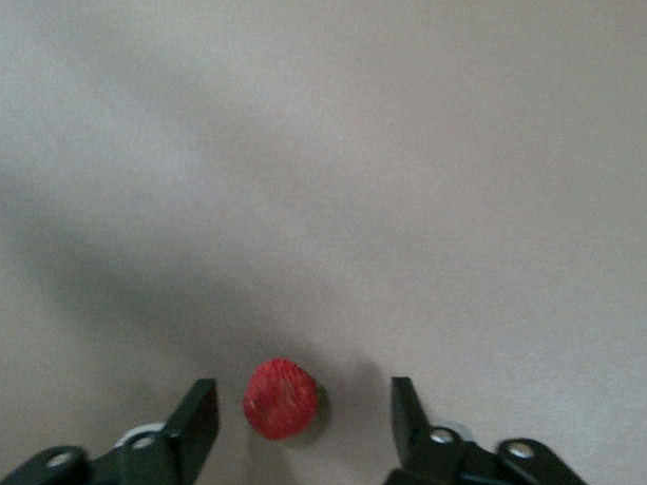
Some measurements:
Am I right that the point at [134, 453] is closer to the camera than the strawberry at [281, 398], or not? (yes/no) Yes
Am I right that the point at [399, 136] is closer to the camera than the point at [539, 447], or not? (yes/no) No
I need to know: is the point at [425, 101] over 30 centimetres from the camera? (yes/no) No
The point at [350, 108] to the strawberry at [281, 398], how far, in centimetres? Approximately 14.8 centimetres
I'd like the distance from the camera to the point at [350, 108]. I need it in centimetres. Approximately 21.8 centimetres
